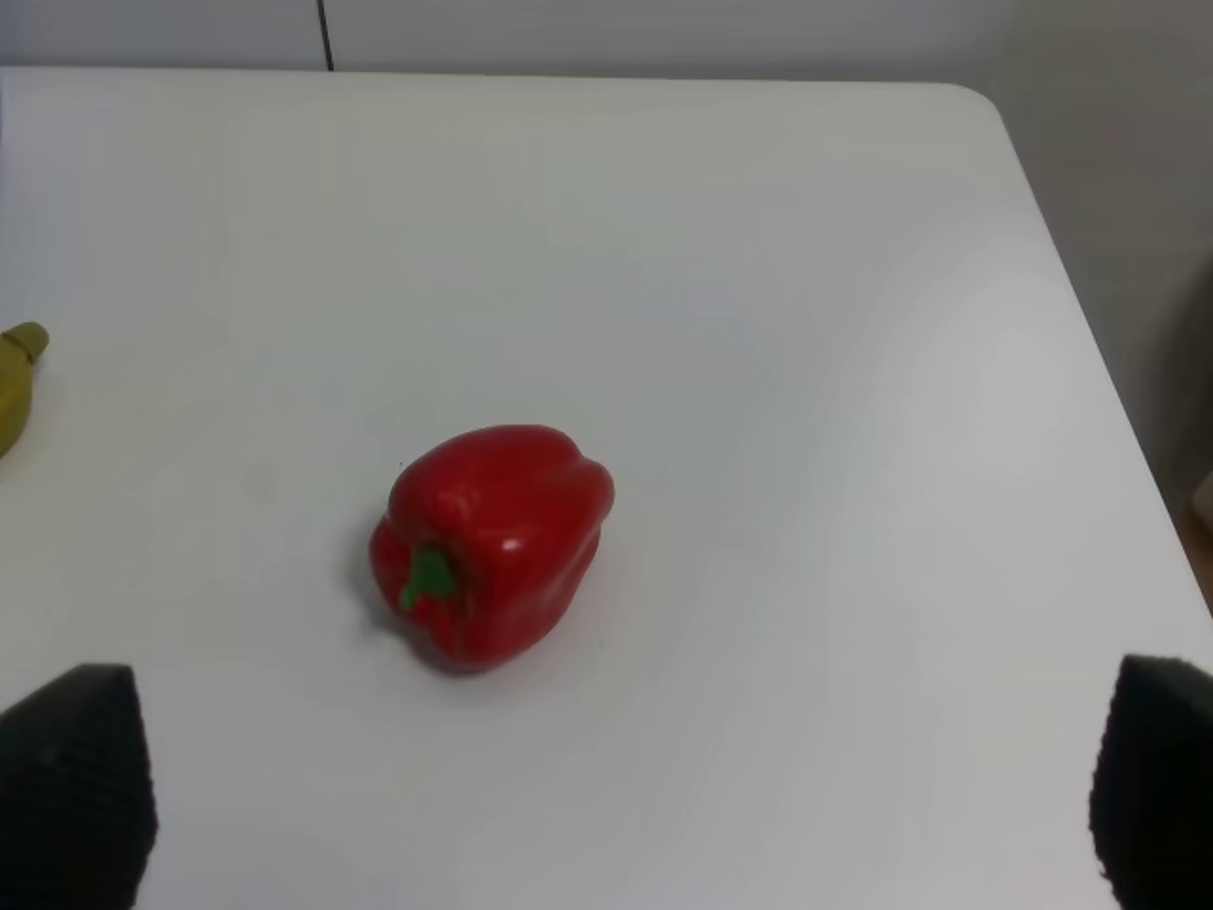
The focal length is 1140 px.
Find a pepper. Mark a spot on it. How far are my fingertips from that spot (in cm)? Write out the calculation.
Where the fingertips would meet: pixel (646, 755), depth ≈ 12.0 cm
Pepper: pixel (493, 543), depth ≈ 37.2 cm
Ahead = object depth - fingertip depth = 37.2 - 12.0 = 25.2 cm
Right of the fingertips ≈ -4.0 cm
Down from the fingertips ≈ -0.4 cm
Distance = sqrt(ahead^2 + right^2 + down^2) = sqrt(25.2^2 + (-4.0)^2 + (-0.4)^2) = 25.5 cm
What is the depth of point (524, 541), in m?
0.378
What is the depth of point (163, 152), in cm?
63.3
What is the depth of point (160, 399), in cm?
51.0
